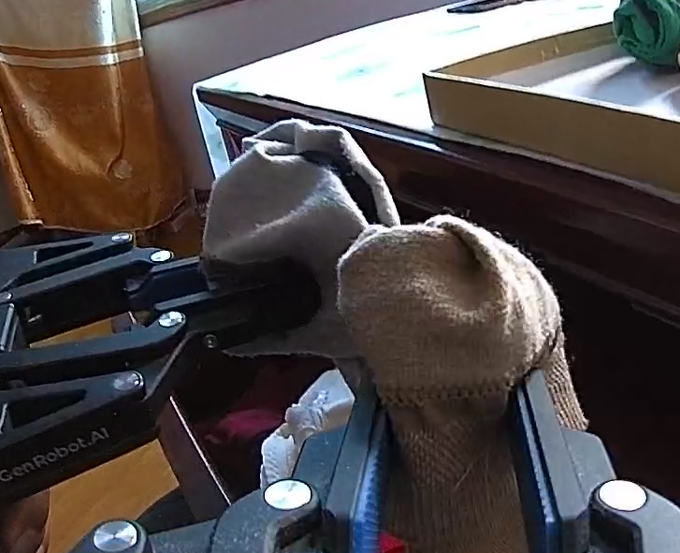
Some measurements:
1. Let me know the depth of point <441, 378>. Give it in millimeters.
98 millimeters or so.
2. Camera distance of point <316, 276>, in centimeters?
The camera is 16.5 centimeters from point <316, 276>.
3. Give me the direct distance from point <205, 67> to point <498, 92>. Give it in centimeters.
That's roughly 182.4 centimeters.
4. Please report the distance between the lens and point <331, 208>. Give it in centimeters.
Its depth is about 15.5 centimeters.
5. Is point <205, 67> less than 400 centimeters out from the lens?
yes
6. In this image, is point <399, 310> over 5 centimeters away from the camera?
yes
